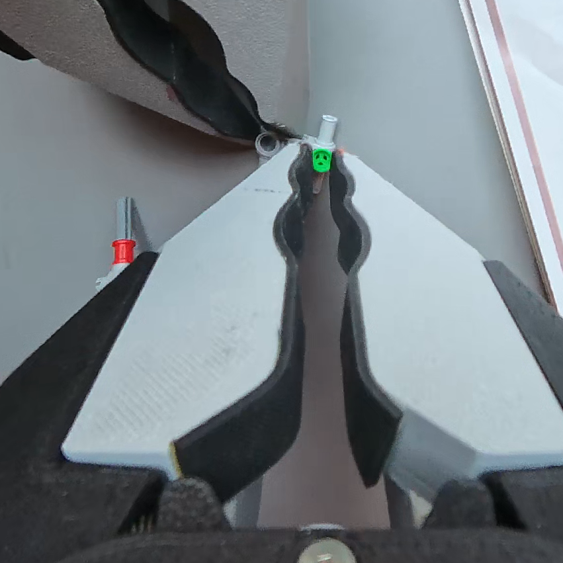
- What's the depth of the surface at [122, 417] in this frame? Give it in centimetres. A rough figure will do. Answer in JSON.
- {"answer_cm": 7}
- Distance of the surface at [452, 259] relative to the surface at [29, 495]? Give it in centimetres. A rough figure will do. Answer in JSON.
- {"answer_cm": 7}
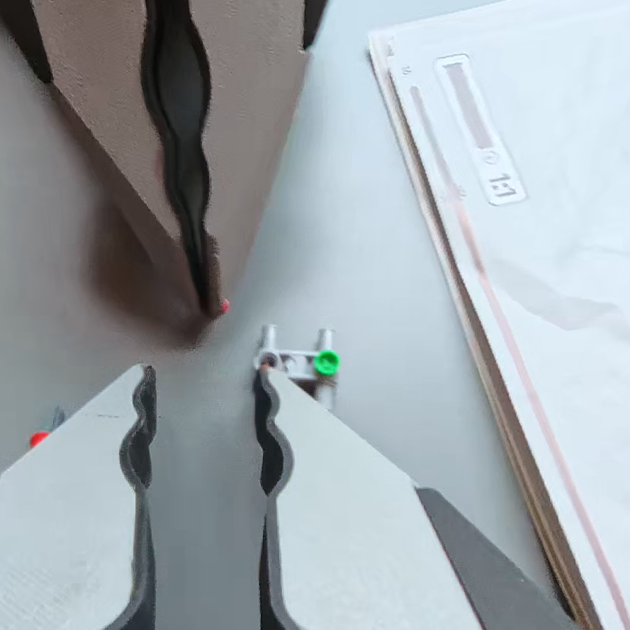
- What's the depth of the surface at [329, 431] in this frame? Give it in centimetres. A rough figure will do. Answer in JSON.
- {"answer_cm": 11}
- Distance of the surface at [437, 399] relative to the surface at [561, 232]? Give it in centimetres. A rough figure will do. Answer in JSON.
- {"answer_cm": 6}
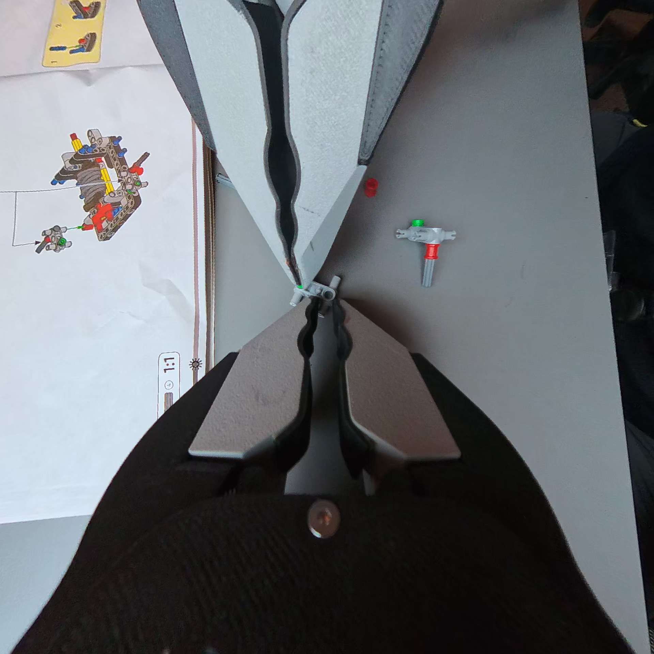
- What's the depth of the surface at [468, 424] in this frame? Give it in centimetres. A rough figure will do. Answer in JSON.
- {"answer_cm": 7}
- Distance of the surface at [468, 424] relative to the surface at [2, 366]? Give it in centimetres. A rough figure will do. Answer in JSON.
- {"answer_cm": 22}
